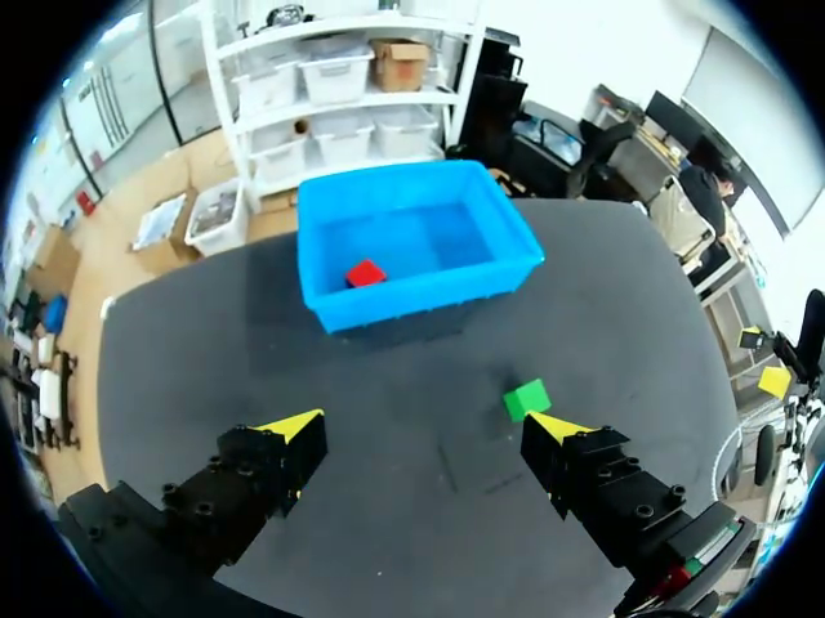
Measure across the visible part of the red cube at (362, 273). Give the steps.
Actual size ≈ 3.4 cm
Opposite edges: (346, 276), (380, 270)
Size in pixels = √((380 - 346)² + (276 - 270)²) = 35 px
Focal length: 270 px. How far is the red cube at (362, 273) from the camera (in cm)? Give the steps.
Distance from the camera = focal length × actual size / size in pixels = 270 × 3.4 / 35 = 26.2 cm
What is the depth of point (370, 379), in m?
0.246
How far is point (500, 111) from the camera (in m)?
1.219
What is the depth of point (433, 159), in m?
1.333
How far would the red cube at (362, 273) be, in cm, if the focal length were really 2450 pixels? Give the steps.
Distance from the camera = focal length × actual size / size in pixels = 2450 × 3.4 / 35 = 238.0 cm
